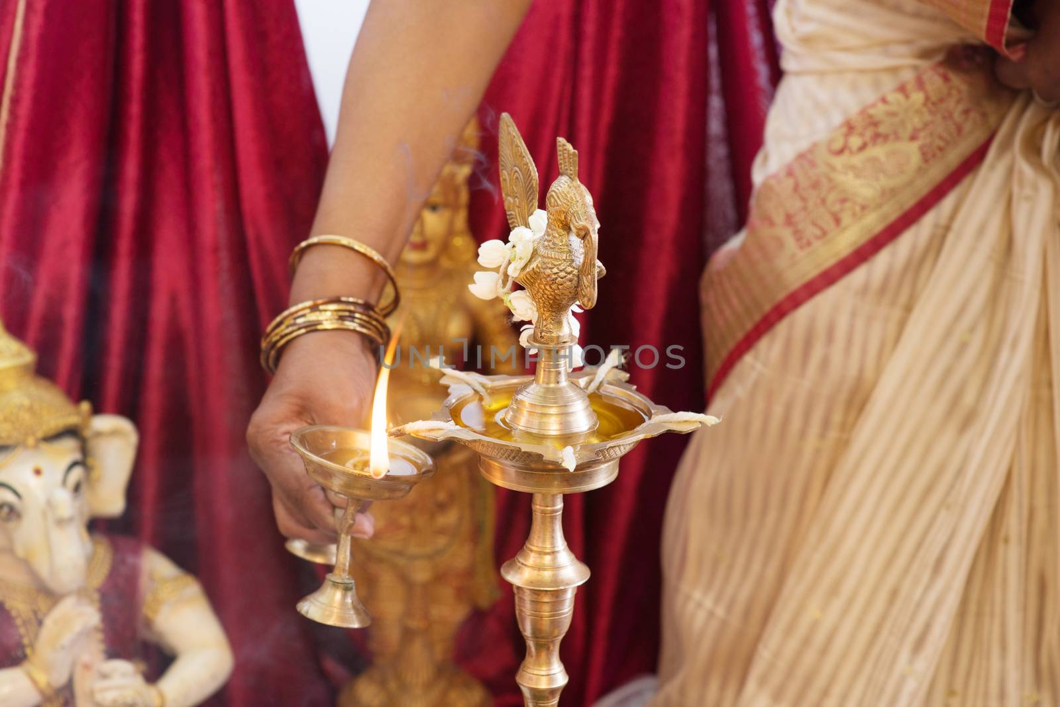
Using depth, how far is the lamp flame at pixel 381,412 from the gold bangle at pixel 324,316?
Roughly 23.4 centimeters.
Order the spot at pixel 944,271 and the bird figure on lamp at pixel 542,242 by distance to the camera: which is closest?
The bird figure on lamp at pixel 542,242 sits closer.
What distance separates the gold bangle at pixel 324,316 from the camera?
The depth is 87.7 centimeters.
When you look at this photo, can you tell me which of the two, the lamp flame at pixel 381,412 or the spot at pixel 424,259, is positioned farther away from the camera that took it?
The more distant is the spot at pixel 424,259.
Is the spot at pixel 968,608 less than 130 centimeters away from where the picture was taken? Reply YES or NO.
YES
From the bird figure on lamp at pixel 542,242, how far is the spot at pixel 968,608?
Estimated: 40.0 centimeters.
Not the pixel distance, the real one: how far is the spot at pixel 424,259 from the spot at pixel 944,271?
Estimated: 40.4 centimeters.
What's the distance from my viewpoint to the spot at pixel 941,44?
I'd estimate 95.8 centimeters.
